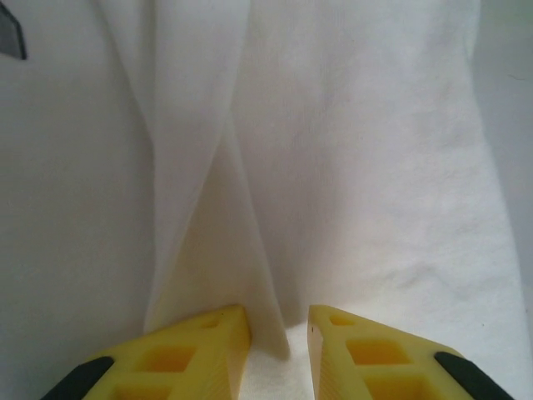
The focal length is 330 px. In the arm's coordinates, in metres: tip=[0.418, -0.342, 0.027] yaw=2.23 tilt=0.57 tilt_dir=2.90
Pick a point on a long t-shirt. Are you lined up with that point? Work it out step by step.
Long t-shirt: pixel (358, 167)
Going straight down, the gripper lands at: (270, 319)
Offset right in the picture ~ 0.031 m
Offset up in the picture ~ 0.043 m
Picture right, in the arm's axes = (cos(yaw), sin(yaw)) = (cos(2.23), sin(2.23)) = (-0.612, 0.790)
Picture up, in the arm's axes = (-sin(yaw), cos(yaw)) = (-0.790, -0.612)
Move = offset right * picture right + offset up * picture up = 0.031 * (-0.612, 0.790) + 0.043 * (-0.790, -0.612) = (-0.053, -0.002) m
Target = tip + move = (0.418, -0.342) + (-0.053, -0.002) = (0.365, -0.344) m
Length of the move = sqrt((-0.053)**2 + (-0.002)**2) = 0.053 m
Lined up (within 0.02 m)? 0.053 >= 0.02, so no
